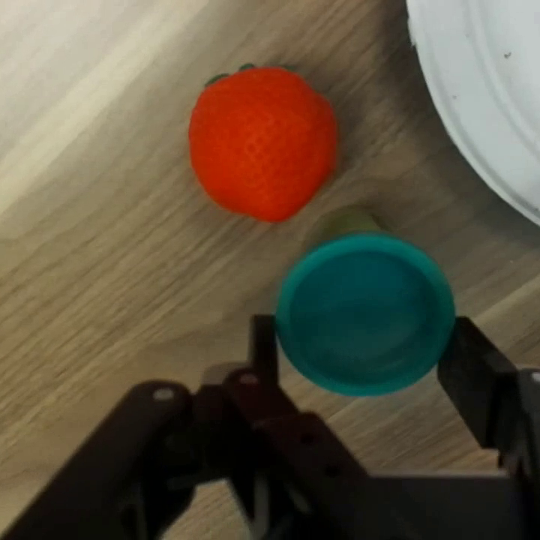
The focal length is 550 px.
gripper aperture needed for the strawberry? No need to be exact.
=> Roughly 44 mm
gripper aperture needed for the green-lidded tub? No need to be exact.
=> Roughly 52 mm
